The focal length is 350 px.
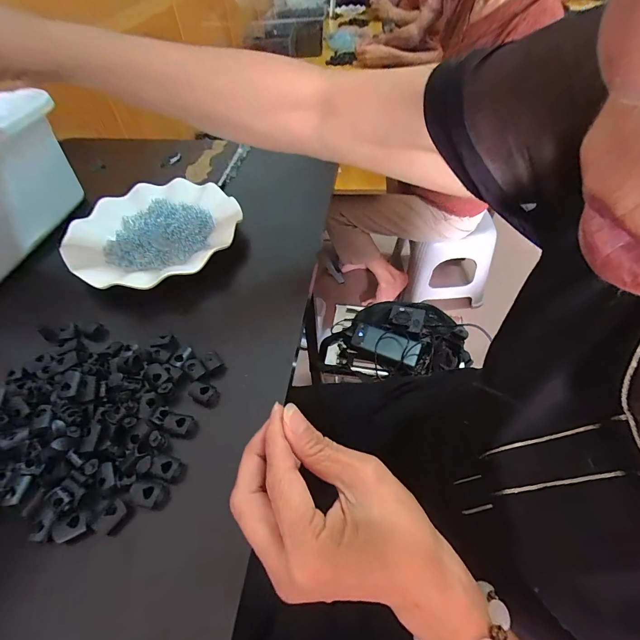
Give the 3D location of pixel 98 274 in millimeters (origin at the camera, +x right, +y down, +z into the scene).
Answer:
(-221, -46, 347)

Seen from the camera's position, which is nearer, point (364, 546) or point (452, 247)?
point (364, 546)

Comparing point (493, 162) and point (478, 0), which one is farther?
point (478, 0)

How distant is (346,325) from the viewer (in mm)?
853

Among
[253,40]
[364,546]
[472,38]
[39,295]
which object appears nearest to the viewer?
[364,546]

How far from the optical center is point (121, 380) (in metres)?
0.268

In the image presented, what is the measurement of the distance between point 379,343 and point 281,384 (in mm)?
246

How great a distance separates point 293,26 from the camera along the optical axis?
136.6 centimetres

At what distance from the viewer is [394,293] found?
1.212 meters

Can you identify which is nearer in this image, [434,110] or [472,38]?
[434,110]

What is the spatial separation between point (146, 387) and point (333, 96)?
0.901 ft

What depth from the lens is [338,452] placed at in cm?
19.6

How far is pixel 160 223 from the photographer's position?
0.407 meters

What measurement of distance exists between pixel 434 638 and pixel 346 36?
6.507ft

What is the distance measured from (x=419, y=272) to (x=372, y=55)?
0.875 m

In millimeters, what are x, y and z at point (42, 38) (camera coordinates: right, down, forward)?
(-196, -199, 245)

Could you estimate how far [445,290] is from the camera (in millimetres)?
1168

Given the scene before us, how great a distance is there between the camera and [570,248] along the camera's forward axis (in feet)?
0.630

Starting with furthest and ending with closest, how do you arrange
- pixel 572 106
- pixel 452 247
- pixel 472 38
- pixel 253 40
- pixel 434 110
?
pixel 253 40 > pixel 452 247 > pixel 472 38 > pixel 434 110 > pixel 572 106

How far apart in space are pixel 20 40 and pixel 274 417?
0.317 metres

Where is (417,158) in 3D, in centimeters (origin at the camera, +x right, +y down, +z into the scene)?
(7.7, -12.8, 27.5)

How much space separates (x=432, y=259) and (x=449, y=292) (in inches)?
6.26

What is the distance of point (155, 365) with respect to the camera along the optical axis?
0.282 metres
